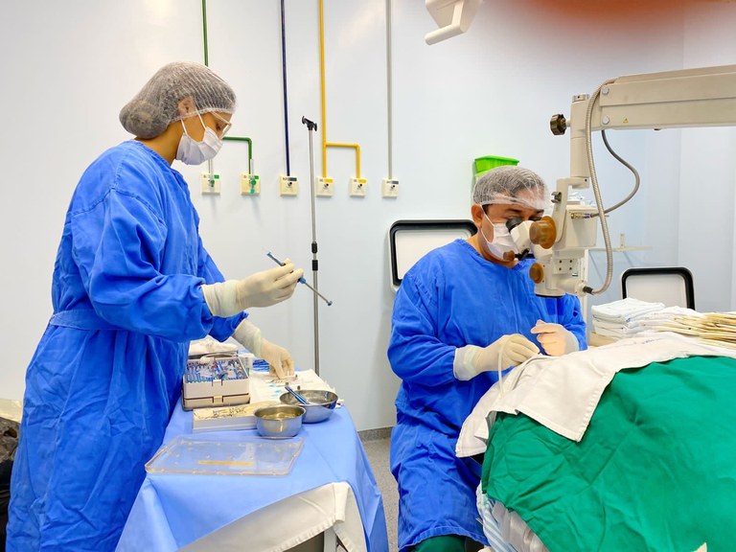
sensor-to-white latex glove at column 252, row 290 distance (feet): 5.4
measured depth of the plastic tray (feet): 4.9
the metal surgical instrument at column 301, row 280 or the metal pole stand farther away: metal pole stand
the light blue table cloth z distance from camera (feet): 4.6
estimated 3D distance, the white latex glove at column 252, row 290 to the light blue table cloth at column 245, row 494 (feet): 1.5
